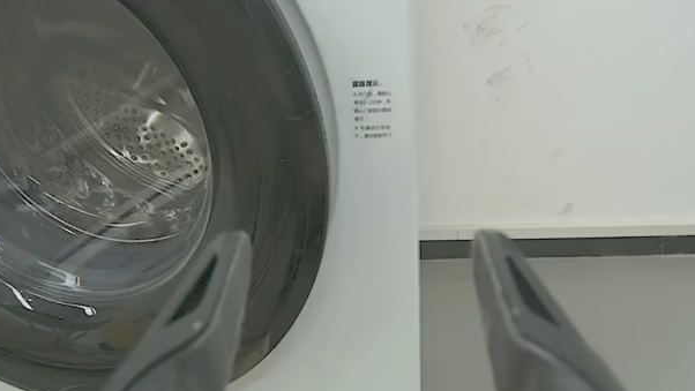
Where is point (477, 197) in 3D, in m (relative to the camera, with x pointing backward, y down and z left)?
(-1.130, 0.004, -0.254)

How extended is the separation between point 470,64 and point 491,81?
5.0 cm

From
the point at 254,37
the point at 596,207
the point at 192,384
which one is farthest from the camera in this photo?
the point at 596,207

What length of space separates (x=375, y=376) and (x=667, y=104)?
0.795 m

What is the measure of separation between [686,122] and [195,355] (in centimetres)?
115.9

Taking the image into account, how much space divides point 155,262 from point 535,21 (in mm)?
757

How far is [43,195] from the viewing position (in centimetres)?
59.7

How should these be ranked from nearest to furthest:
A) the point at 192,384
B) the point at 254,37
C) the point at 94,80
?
the point at 192,384 → the point at 254,37 → the point at 94,80

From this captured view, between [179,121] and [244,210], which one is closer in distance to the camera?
[244,210]

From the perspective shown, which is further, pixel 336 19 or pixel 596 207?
pixel 596 207

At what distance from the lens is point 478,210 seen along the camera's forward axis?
1.140 m

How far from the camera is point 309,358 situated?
562 millimetres

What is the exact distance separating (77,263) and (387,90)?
370 millimetres

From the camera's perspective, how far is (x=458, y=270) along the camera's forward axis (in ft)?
3.747

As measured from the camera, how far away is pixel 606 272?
1103mm

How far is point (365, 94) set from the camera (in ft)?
1.456

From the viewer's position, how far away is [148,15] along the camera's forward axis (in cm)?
39.5

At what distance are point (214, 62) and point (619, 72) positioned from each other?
2.793 ft

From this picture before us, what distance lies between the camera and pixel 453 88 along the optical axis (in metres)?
1.045

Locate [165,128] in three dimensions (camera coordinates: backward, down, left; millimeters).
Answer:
(-542, -63, 172)

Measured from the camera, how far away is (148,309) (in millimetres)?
504

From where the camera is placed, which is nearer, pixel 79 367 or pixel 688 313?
pixel 79 367

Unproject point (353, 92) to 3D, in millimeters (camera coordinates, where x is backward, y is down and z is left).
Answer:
(-445, -79, -4)
